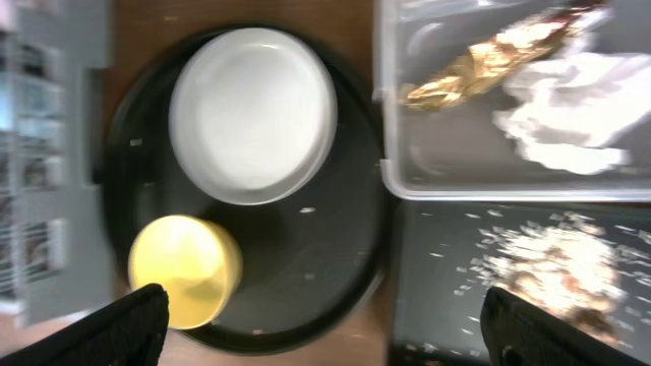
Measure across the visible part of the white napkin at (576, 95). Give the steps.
True span ≈ 9.1 cm
Endpoints: (550, 168), (593, 53)
Apparent span = √((593 - 550)² + (168 - 53)²) = 123 px
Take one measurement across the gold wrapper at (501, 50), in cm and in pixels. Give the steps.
True span ≈ 3.5 cm
Endpoints: (493, 37), (514, 71)
Apparent span = √((514 - 493)² + (71 - 37)²) = 40 px
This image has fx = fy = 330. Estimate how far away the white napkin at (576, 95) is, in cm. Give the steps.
Distance from the camera = focal length · true span / apparent span = 330 · 9.1 / 123 = 24.4 cm
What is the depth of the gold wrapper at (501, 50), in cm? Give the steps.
Distance from the camera = focal length · true span / apparent span = 330 · 3.5 / 40 = 28.9 cm
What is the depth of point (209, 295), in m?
0.38
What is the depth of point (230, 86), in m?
0.38
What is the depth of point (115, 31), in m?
0.42
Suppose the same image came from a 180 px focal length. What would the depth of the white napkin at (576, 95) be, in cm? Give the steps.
Distance from the camera = focal length · true span / apparent span = 180 · 9.1 / 123 = 13.3 cm
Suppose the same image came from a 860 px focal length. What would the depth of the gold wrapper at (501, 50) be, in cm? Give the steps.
Distance from the camera = focal length · true span / apparent span = 860 · 3.5 / 40 = 75.2 cm
